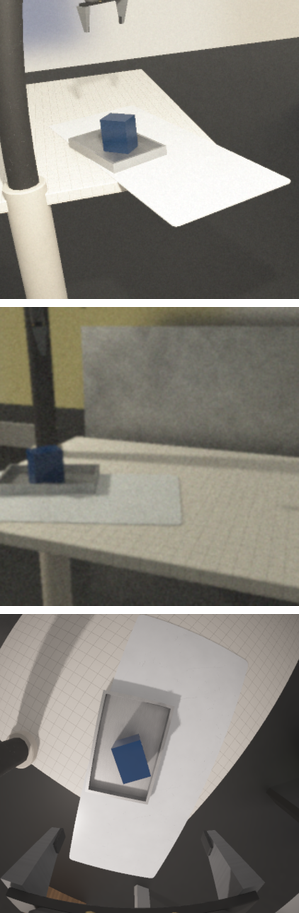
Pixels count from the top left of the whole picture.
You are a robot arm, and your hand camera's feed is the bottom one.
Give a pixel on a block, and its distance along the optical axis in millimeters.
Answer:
(130, 759), 314 millimeters

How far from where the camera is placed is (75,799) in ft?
3.931

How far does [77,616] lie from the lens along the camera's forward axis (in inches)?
11.72

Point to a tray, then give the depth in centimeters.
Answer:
(120, 727), 37.7 centimeters

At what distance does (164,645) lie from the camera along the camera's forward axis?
13.25 inches

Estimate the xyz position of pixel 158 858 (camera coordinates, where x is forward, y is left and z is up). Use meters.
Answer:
(0.494, -0.029, -0.278)

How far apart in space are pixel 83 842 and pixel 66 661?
0.464m

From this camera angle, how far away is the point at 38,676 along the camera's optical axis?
1.080 ft

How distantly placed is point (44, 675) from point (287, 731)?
1.606 meters

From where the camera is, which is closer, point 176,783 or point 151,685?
point 151,685

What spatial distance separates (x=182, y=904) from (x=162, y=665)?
2.322 m

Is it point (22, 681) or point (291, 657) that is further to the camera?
point (291, 657)

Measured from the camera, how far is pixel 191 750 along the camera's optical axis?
40.8 cm

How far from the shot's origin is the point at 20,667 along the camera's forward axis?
1.034 ft

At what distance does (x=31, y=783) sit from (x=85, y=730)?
1062mm

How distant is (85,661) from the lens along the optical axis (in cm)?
33.4

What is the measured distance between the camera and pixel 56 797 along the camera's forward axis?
118.2cm

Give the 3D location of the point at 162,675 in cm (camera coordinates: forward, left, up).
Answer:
(35.6, -2.8, 18.5)
